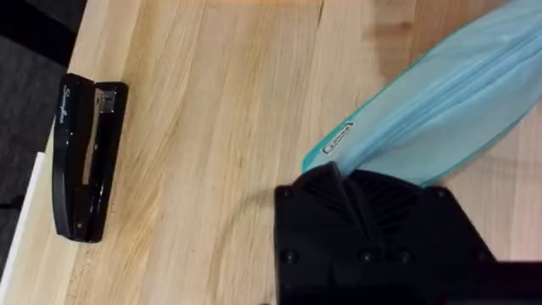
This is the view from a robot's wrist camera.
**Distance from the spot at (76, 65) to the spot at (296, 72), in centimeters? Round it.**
29 cm

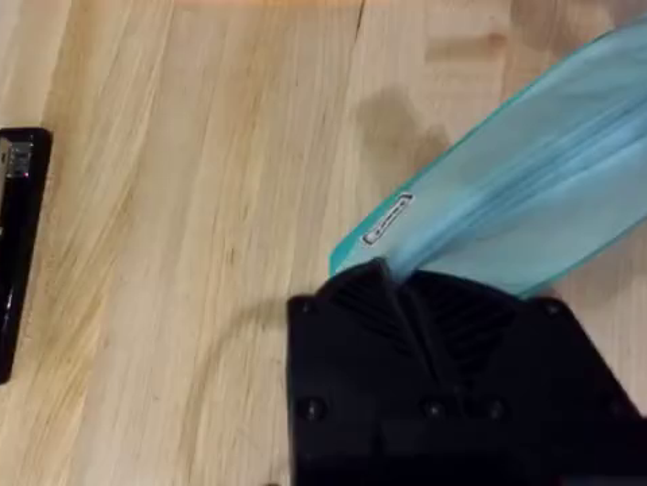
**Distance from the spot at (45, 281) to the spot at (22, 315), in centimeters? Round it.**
3 cm

